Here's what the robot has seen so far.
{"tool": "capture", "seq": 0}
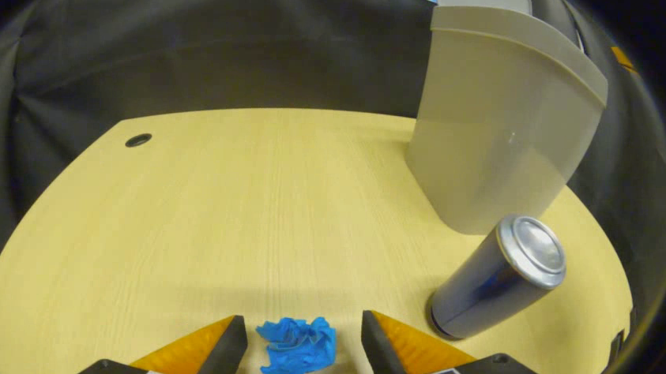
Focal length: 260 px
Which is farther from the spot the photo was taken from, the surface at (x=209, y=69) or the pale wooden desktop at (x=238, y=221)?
surface at (x=209, y=69)
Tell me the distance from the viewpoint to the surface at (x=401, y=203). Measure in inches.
11.7
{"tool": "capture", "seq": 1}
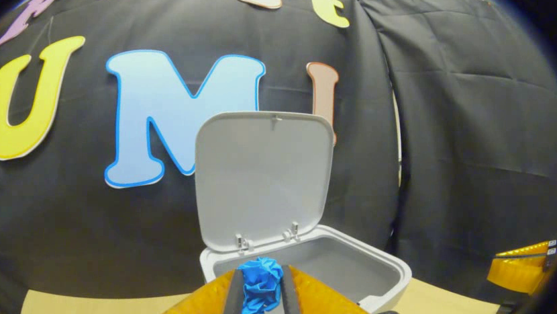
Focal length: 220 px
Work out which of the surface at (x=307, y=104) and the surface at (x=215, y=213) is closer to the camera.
surface at (x=215, y=213)
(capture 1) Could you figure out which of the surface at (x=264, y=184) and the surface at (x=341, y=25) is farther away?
surface at (x=341, y=25)
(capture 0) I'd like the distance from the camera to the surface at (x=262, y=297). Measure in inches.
6.8
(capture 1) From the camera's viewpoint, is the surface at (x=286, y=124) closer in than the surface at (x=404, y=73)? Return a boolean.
true
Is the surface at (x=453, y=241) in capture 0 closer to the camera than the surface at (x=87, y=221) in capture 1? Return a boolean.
true
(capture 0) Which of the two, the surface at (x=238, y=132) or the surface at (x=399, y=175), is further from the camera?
surface at (x=238, y=132)
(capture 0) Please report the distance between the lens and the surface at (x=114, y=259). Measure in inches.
6.6
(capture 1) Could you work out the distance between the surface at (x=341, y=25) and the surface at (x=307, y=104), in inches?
19.5
